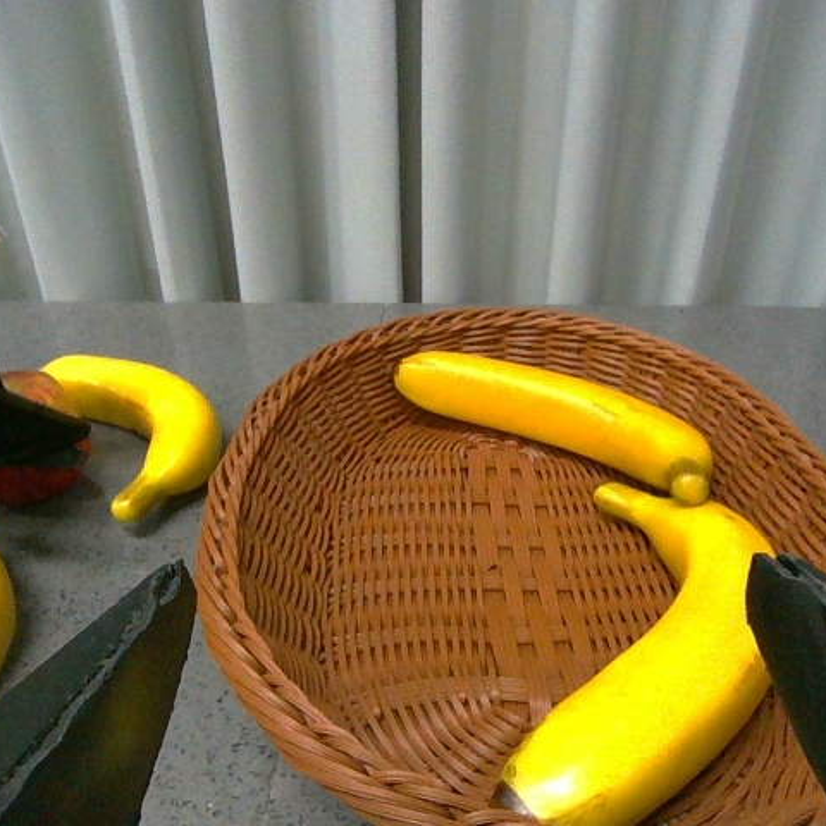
In the eye-in-hand camera, how far vertically is the wicker basket near 415,577 from the gripper's approach line in cm? Return JSON. Count down as positive.
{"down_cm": 14.9}
Estimate depth: the wicker basket near 415,577. Use cm. Return JSON.
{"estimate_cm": 31.3}
From the camera, how far is the yellow banana near 584,417 in cm? Return JSON.
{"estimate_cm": 37.0}
